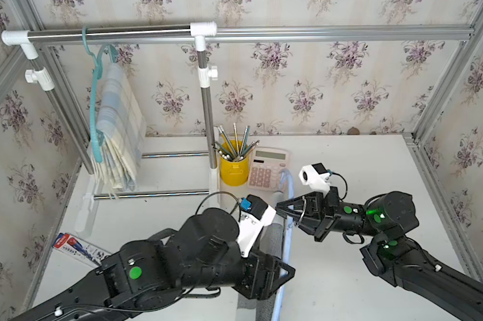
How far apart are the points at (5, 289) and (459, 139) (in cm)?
132.3
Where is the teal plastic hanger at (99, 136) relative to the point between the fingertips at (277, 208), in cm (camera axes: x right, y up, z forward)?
-37.9, 14.4, 13.6
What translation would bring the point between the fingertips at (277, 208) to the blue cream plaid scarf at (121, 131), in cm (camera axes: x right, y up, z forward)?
-35.5, 16.2, 21.0
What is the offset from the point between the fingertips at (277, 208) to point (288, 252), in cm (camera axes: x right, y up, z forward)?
1.5, -7.1, -4.1
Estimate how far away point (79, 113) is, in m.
1.170
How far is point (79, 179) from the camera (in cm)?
111.3
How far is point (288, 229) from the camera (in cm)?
61.6
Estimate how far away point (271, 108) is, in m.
1.200
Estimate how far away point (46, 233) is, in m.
1.036
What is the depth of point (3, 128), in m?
0.857
